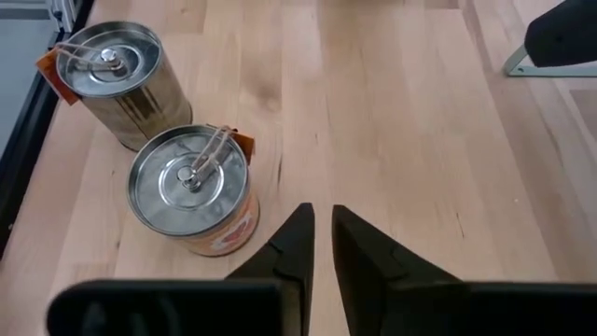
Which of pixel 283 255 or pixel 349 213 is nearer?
pixel 283 255

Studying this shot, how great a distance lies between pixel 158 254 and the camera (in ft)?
0.836

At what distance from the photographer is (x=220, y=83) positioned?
0.330 m

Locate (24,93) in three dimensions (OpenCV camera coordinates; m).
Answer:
(-0.317, -0.085, 0.349)

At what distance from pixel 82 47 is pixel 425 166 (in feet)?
1.024

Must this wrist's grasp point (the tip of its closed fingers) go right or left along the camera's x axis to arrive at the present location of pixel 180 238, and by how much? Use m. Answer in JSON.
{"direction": "left", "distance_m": 0.081}

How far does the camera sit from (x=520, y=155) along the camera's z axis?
0.309 m

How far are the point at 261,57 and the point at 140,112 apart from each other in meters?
0.161

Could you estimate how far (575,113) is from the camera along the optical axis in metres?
0.334

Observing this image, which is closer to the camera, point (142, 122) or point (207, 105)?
point (142, 122)

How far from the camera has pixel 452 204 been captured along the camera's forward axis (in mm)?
284

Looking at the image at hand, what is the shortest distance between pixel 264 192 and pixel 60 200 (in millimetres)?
185

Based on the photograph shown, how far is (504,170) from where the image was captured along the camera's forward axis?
0.301 meters

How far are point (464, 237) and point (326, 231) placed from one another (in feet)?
0.411

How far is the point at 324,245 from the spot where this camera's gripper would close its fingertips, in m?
0.162

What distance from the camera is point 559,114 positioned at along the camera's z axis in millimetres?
332

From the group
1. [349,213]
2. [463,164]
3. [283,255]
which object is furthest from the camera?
[463,164]

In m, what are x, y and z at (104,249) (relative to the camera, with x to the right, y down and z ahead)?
(-0.163, 0.070, 0.255)

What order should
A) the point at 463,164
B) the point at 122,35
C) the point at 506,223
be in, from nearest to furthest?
1. the point at 122,35
2. the point at 506,223
3. the point at 463,164

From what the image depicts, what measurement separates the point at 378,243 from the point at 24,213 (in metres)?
0.324

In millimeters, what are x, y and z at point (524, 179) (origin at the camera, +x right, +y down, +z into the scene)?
(226, 12, 298)

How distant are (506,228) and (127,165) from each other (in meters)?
0.360

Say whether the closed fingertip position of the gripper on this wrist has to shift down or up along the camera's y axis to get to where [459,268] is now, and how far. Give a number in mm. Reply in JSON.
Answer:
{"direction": "down", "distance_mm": 69}

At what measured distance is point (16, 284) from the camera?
0.792ft

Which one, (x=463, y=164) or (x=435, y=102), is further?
(x=435, y=102)

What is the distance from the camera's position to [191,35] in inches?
14.07

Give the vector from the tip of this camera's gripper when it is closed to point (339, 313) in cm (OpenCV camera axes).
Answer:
(2.3, 9.9, 13.3)
